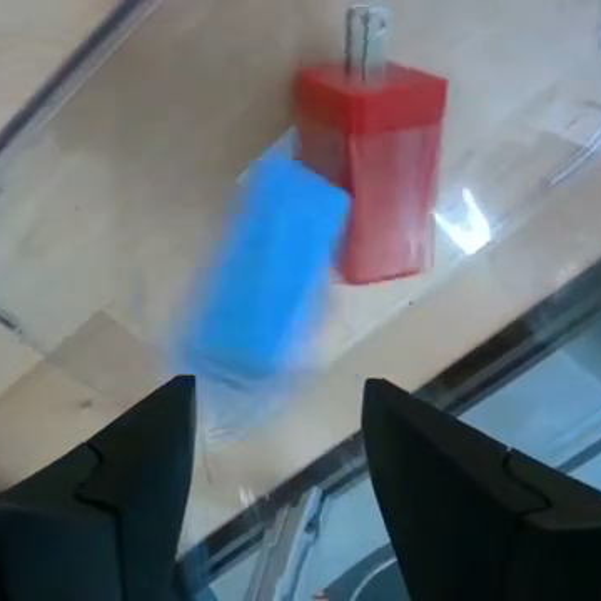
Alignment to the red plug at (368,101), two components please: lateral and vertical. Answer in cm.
2.6cm to the right and 5.8cm up
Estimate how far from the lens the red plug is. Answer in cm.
13.9cm
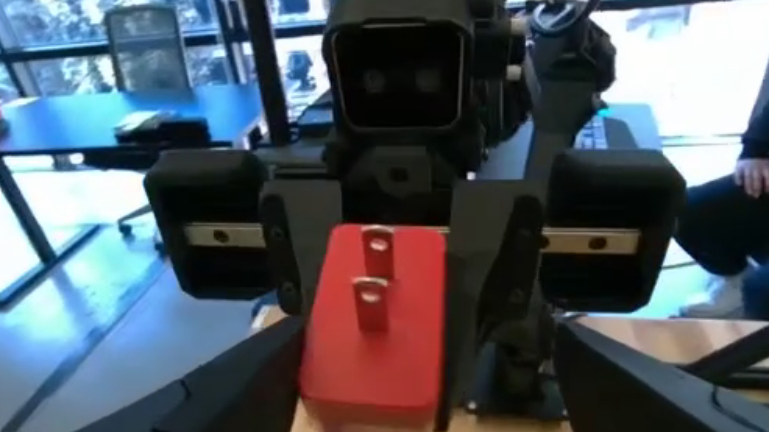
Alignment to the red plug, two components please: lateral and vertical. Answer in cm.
1.2cm to the left and 0.0cm down
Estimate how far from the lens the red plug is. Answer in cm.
9.9cm
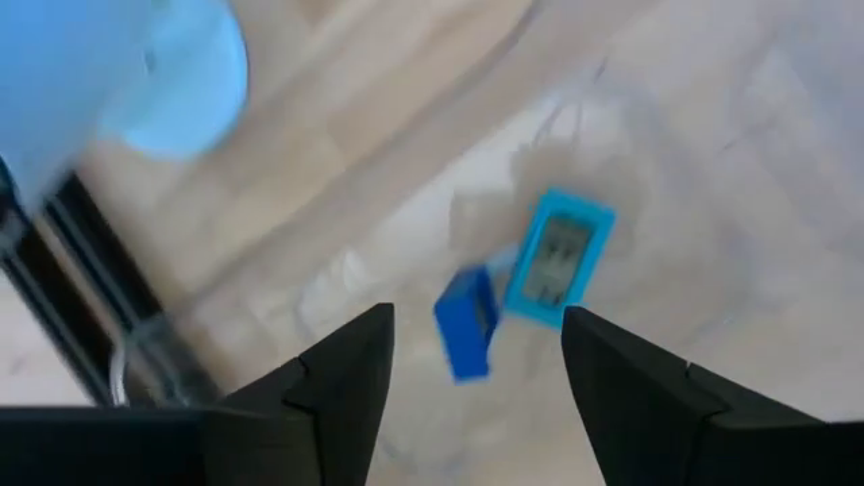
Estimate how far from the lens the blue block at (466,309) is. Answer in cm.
17.8cm
